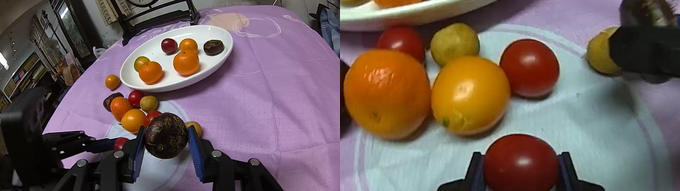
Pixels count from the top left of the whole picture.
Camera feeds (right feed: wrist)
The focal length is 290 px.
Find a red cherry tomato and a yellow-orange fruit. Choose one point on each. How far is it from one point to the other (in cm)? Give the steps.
Red cherry tomato: pixel (520, 168), depth ≈ 10.5 cm
Yellow-orange fruit: pixel (470, 95), depth ≈ 12.0 cm
Gap in the image plane ≈ 3.4 cm
Depth gap = 12.0 - 10.5 = 1.5 cm
Straight-line distance = √(gap in the image plane² + depth gap²) = √(3.4² + 1.5²) = 3.7 cm
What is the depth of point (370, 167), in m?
0.124
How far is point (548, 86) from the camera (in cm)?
14.4
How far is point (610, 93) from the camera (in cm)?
15.9
